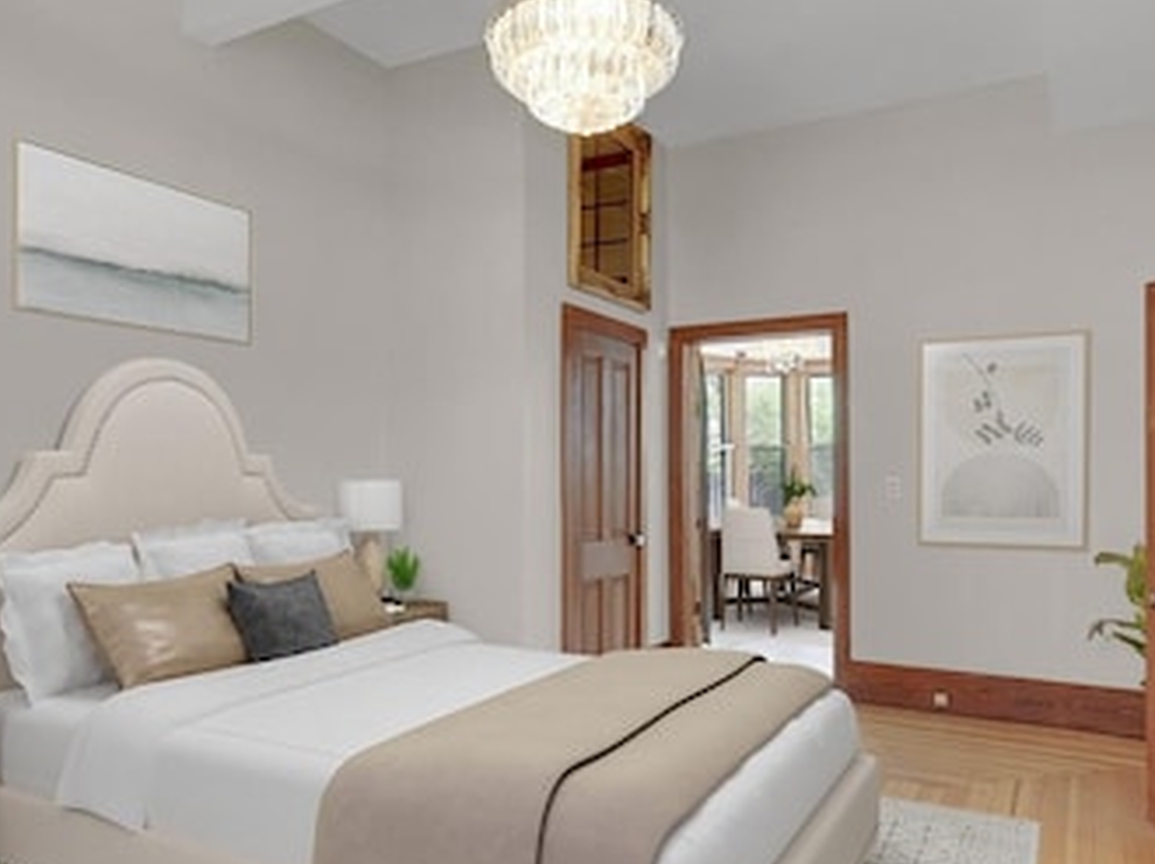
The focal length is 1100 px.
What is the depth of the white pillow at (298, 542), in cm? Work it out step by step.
Edges: (247, 544), (350, 538)
Physical span ≈ 37.7 cm
Apparent span = √((350 - 247)² + (544 - 538)²) = 103 px
Depth = focal length × physical span / apparent span = 1100 × 37.7 / 103 = 402.6 cm
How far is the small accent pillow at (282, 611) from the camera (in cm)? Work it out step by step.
Edges: (228, 614), (331, 614)
Physical span ≈ 32.1 cm
Apparent span = 331 - 228 = 103 px
Depth = focal length × physical span / apparent span = 1100 × 32.1 / 103 = 342.8 cm
